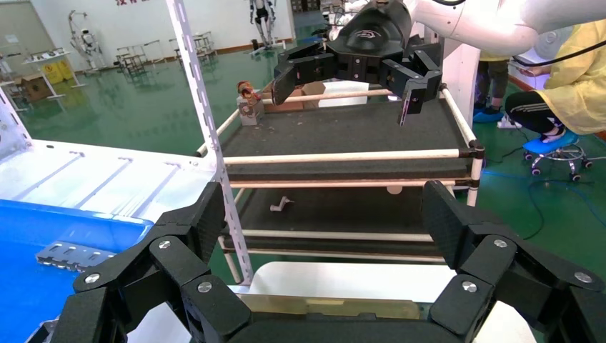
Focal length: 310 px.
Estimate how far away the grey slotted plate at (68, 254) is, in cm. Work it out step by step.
True span ≈ 3.9 cm
Edge pixels: (72, 271), (78, 244)
Span in the image = √((78 − 72)² + (271 − 244)²) = 28 px
Depth = focal length × true span ÷ span in the image = 310 × 3.9 ÷ 28 = 43.2 cm
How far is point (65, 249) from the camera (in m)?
0.455
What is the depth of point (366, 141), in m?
1.335
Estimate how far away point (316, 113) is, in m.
1.671
